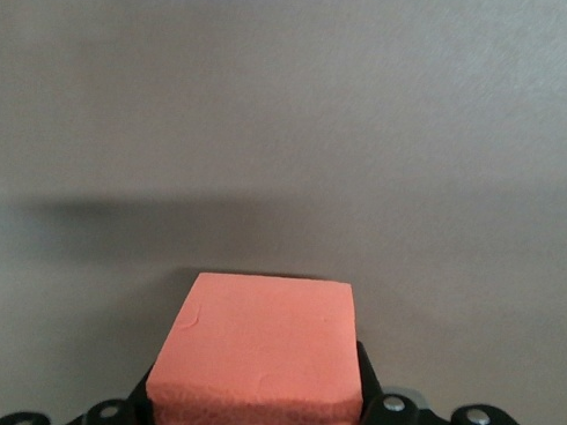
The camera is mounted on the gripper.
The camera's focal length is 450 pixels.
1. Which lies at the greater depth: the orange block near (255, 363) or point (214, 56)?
point (214, 56)
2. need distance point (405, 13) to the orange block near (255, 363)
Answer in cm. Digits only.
14.6
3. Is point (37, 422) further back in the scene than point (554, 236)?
No.
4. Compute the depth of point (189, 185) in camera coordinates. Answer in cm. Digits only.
20.1
